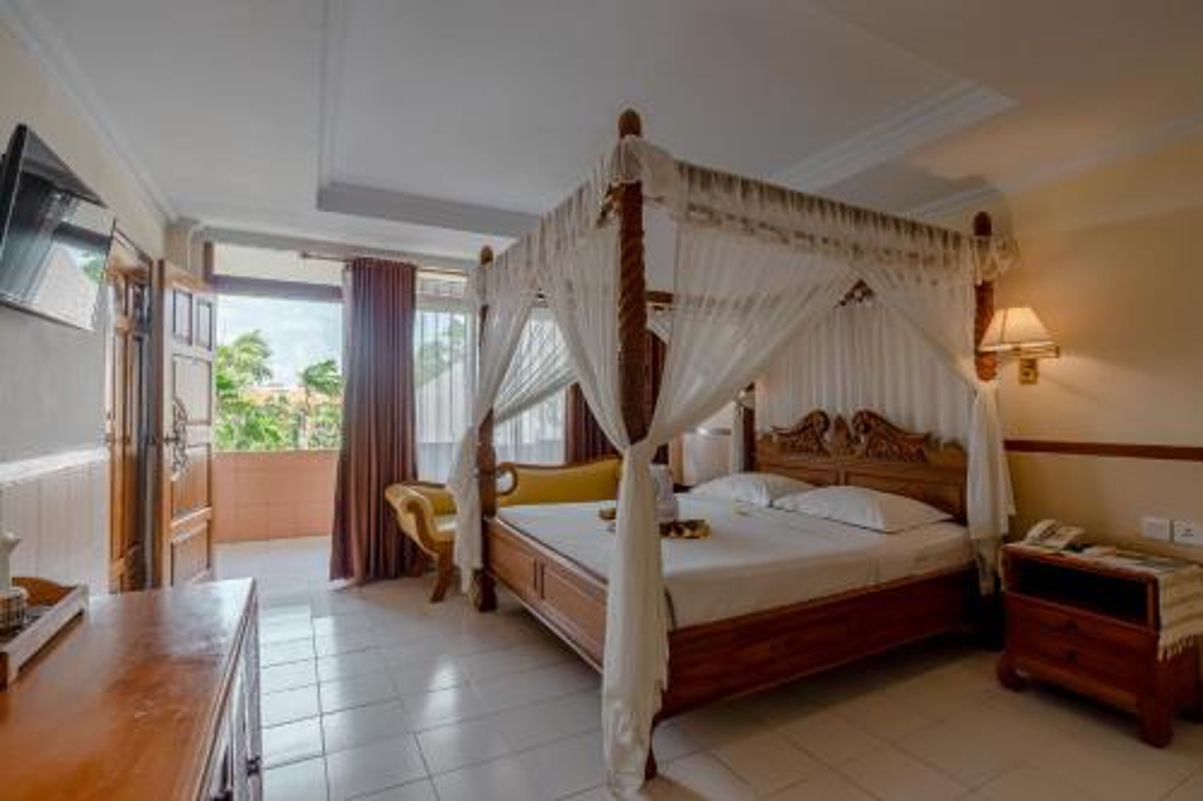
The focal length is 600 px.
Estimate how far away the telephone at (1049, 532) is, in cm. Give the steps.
Edges: (1026, 533), (1083, 542)
True size across the view ~ 27.5 cm
Size in the image = sqrt((1083 - 1026)**2 + (542 - 533)**2) = 58 px
Depth = focal length * true size / size in the image = 600 * 27.5 / 58 = 284.5 cm
